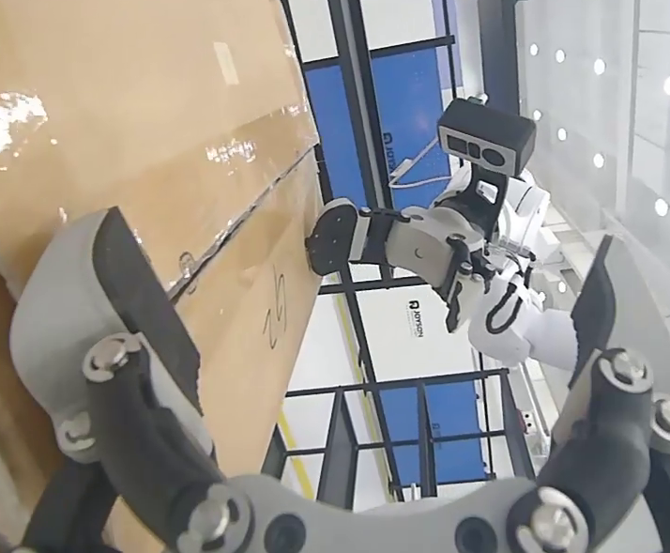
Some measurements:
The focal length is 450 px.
depth of the surface at x=401, y=22 ... 2.6 m.
lens-to-surface at x=599, y=32 distance ... 4.8 m.
the surface at x=614, y=17 minus the surface at x=428, y=91 depth ... 1.7 m.
sensor-to-surface at x=82, y=168 distance ... 0.1 m.
proximity winner the surface at x=263, y=122 vs the surface at x=651, y=201 ... The surface at x=263, y=122.
